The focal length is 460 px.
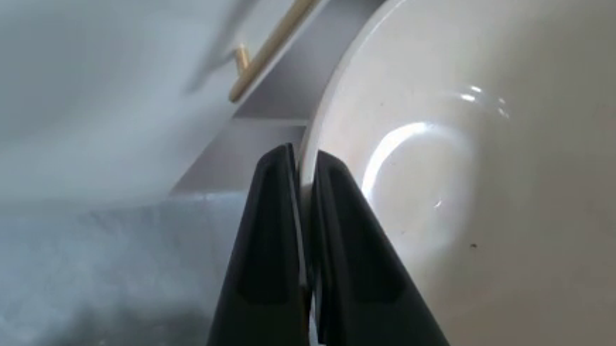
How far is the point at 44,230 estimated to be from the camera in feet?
2.363

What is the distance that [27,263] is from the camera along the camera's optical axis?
2.272 feet

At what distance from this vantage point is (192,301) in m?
0.819

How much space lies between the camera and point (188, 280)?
0.827 metres

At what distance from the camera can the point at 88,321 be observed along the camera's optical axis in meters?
0.718

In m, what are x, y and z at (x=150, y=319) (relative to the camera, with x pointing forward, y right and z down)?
(0.770, -0.275, 0.256)

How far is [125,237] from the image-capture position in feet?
2.583

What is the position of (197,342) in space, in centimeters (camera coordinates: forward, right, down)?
(80.3, -20.0, 30.5)

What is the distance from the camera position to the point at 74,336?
2.298 feet

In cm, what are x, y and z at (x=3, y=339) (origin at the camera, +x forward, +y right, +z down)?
(64.9, -46.3, 25.4)

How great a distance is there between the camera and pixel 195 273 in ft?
2.750

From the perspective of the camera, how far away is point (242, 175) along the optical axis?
33.07 inches
